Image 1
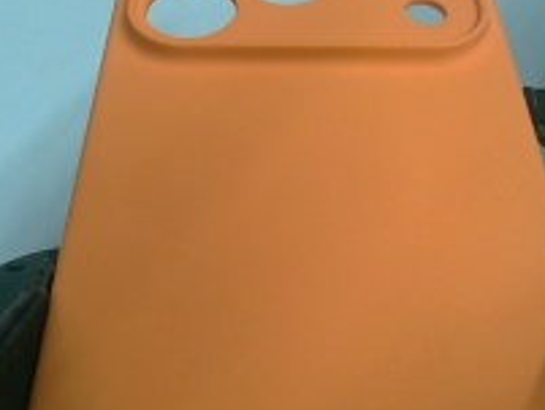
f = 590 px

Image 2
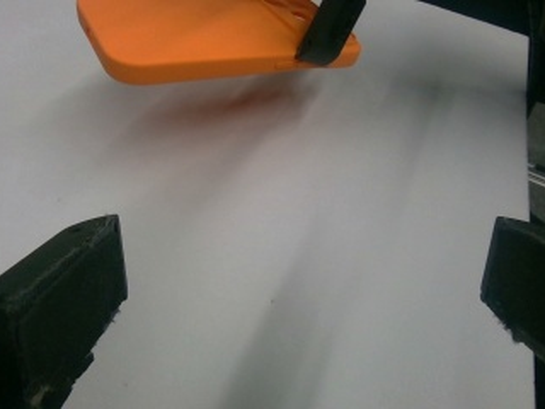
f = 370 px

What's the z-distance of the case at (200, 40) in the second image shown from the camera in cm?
Estimated at 18.1 cm.
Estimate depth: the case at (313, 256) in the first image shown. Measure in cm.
8.0 cm.
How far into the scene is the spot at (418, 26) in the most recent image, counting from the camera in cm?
39.0 cm from the camera.
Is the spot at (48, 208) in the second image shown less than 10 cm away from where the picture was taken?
no
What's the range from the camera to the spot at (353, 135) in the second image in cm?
The spot at (353, 135) in the second image sits about 26.7 cm away.
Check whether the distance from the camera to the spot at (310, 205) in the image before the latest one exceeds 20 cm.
no
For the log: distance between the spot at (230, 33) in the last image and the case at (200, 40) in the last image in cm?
Estimated: 1.9 cm.
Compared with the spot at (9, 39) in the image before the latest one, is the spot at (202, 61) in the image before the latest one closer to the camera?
yes
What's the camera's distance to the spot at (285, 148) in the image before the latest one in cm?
I'd estimate 8.8 cm.
